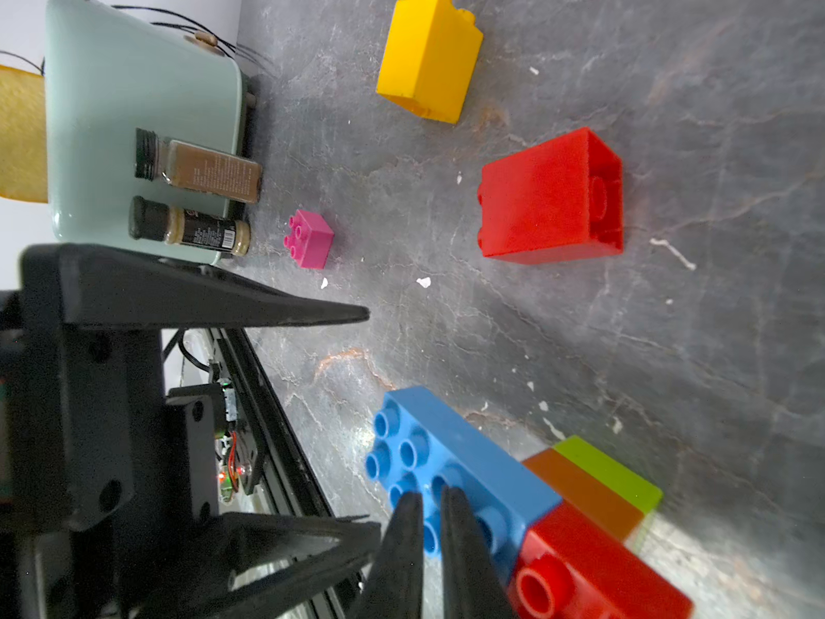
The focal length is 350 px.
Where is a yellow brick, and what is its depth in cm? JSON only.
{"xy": [433, 39], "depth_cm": 15.3}
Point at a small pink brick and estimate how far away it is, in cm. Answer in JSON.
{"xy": [309, 239], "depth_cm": 25.7}
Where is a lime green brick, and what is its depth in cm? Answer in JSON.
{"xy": [612, 473], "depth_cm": 11.5}
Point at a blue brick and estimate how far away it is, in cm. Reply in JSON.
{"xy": [429, 452], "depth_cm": 10.9}
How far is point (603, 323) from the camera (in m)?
0.13
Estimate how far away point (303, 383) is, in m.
0.30
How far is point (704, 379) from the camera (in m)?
0.10
